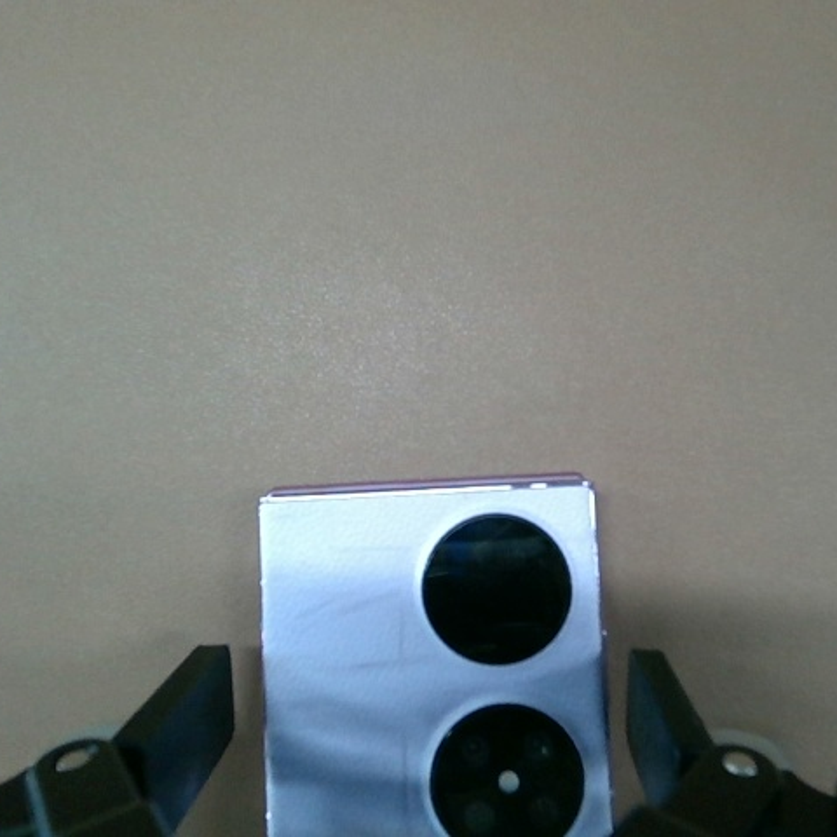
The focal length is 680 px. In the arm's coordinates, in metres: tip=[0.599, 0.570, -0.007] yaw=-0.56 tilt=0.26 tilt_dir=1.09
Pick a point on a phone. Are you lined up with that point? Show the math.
Phone: at (435, 628)
Spot straight below the gripper: (436, 666)
Error right in the image ≈ 0.002 m
Error up in the image ≈ 0.012 m
Image right, in the arm's axes = (cos(yaw), sin(yaw)) = (cos(-0.56), sin(-0.56)) = (0.847, -0.531)
Image up, in the arm's axes = (-sin(yaw), cos(yaw)) = (0.531, 0.847)
Move = error right * image right + error up * image up = 0.002 * (0.847, -0.531) + 0.012 * (0.531, 0.847) = (0.008, 0.009) m
Target = tip + move = (0.599, 0.570) + (0.008, 0.009) = (0.607, 0.579) m
Length of the move = sqrt(0.008^2 + 0.009^2) = 0.012 m
Lined up (within 0.02 m)? 0.012 < 0.02, so yes
